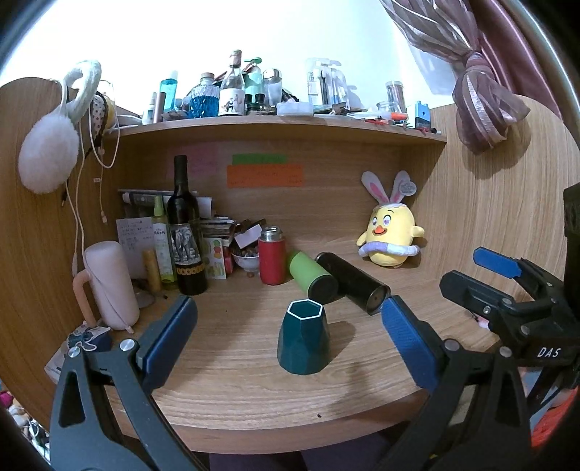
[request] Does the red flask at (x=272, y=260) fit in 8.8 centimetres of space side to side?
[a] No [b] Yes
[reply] b
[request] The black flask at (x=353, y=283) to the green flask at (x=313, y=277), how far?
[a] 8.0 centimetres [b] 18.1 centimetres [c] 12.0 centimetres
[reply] a
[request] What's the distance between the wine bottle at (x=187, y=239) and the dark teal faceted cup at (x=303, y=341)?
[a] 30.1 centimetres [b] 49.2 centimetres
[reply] a
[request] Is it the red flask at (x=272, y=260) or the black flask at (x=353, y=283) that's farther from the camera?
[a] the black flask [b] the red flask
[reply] b
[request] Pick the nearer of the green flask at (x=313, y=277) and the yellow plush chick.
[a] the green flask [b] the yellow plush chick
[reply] a
